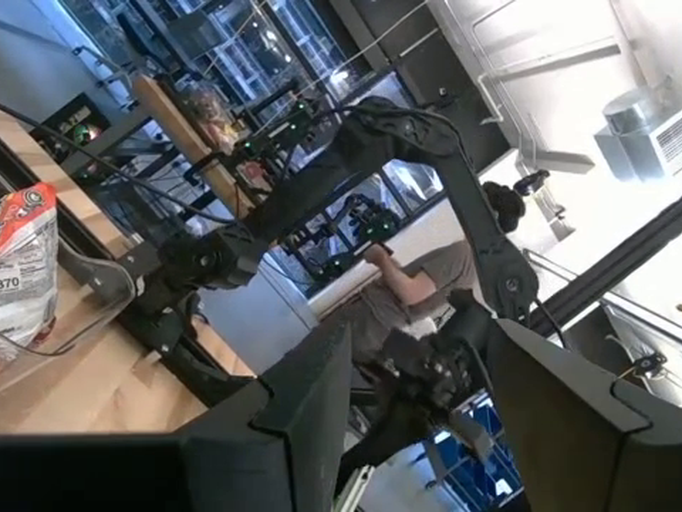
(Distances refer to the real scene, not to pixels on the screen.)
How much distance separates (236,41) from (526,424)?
4.543 metres

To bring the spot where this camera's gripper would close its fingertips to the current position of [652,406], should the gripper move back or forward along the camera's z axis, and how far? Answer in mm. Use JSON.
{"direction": "back", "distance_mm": 47}

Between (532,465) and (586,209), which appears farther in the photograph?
(586,209)

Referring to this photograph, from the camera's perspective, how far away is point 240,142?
1.981m

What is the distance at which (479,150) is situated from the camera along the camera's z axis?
5.102 metres

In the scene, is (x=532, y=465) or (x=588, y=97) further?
(x=588, y=97)

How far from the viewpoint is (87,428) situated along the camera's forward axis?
429mm

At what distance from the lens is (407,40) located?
4.716 metres

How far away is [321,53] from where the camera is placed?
435.8 cm

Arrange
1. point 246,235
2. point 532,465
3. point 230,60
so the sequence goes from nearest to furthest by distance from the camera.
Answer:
point 532,465
point 246,235
point 230,60

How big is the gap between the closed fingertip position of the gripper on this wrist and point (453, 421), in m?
0.357

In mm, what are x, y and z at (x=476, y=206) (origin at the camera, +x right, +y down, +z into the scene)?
(159, -57, 526)

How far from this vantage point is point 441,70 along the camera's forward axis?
4.845 meters

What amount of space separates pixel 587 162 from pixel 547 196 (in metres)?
0.967

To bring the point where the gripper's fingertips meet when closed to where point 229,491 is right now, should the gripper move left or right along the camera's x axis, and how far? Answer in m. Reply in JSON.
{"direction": "left", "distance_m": 0.031}

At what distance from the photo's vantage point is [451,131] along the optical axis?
1.785ft

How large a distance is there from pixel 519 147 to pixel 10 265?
5.331 m

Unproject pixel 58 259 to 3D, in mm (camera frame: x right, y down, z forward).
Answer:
(-319, 4, 553)

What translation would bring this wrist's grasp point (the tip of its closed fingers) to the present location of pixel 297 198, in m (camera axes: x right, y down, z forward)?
(-0.072, -0.091, 0.466)

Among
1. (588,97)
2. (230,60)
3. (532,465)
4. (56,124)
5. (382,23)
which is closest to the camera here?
(532,465)

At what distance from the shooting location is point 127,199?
2.544 meters

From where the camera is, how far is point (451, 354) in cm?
47.0

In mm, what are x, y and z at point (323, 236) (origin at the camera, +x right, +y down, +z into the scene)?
(-105, -122, 2982)

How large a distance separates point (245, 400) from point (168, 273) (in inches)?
21.39

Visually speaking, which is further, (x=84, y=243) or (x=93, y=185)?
(x=93, y=185)

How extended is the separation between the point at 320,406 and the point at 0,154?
2.159ft

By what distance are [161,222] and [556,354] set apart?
271.9 cm
